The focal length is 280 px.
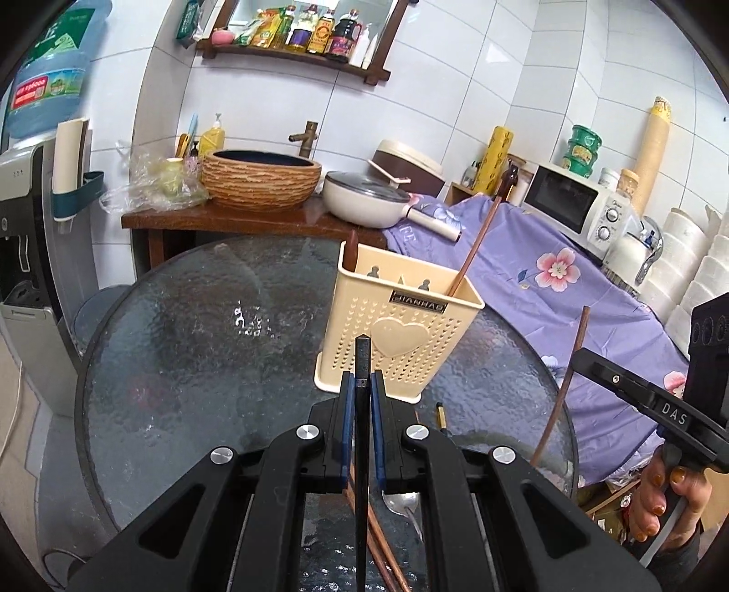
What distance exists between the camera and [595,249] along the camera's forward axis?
686 mm

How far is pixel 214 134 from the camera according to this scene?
0.768 metres

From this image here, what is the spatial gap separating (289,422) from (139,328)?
0.807 ft

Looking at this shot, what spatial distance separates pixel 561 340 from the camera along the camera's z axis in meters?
0.631

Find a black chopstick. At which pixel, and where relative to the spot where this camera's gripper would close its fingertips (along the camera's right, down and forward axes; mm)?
(362,410), offset (0, 9, -18)

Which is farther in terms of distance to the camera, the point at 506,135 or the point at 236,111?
the point at 506,135

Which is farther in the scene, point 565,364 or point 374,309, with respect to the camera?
point 565,364

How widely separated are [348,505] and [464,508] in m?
0.212

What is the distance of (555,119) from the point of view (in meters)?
0.826

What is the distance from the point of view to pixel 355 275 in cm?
22.8

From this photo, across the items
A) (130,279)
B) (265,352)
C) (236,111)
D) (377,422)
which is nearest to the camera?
(377,422)

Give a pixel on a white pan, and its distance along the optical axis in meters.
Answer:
(365, 201), 0.752 meters

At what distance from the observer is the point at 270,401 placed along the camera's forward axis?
0.280 metres

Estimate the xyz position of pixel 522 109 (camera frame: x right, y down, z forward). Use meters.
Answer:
(0.805, -1.001, 0.986)

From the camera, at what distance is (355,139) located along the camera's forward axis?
1.021 meters

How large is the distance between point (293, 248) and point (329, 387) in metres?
0.379

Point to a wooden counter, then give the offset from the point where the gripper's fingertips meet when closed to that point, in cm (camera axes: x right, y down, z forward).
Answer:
(228, 219), offset (-35.1, -26.1, 50.9)

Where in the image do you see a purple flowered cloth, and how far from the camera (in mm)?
(570, 283), 697 mm

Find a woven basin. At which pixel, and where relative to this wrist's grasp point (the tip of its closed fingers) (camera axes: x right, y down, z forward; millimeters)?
(260, 182), offset (-270, -358, 513)

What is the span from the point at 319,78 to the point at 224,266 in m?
0.891

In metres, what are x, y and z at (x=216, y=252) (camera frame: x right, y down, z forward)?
(-0.297, -0.109, 0.499)

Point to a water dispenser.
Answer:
[28,228]

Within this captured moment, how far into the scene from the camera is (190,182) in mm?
620
